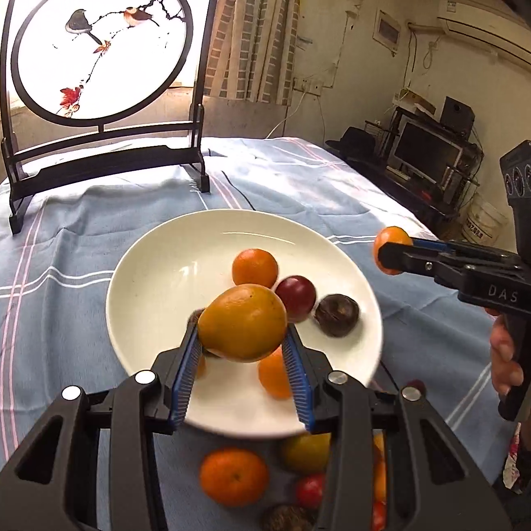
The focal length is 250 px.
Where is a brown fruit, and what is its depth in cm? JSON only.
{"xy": [337, 315], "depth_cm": 21.7}
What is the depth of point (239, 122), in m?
1.07
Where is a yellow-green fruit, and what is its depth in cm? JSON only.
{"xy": [305, 451], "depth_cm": 12.7}
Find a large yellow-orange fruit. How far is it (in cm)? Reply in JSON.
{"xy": [242, 322], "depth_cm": 10.0}
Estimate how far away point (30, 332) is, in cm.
17.3
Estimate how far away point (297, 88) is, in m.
1.04
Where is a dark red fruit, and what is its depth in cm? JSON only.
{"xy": [296, 294], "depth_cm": 21.8}
